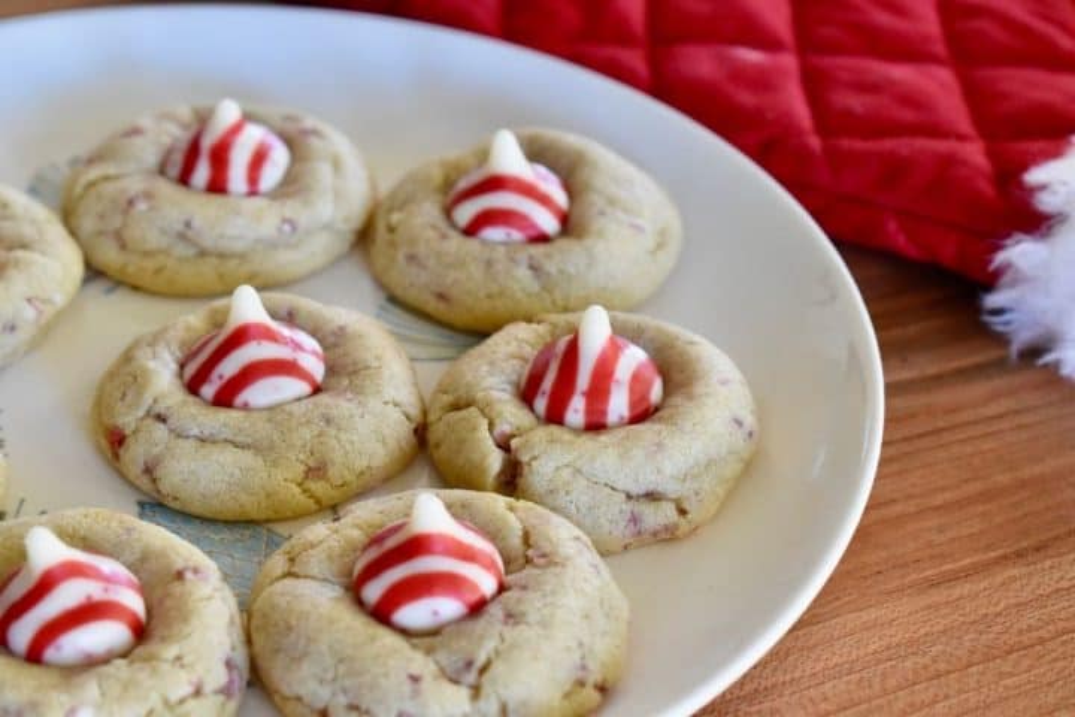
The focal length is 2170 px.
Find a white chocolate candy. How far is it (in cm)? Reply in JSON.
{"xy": [427, 569], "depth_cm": 31.2}
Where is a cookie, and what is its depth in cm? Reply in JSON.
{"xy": [606, 460], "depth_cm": 34.2}
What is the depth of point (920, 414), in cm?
38.7
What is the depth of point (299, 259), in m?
0.395
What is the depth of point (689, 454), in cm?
34.5
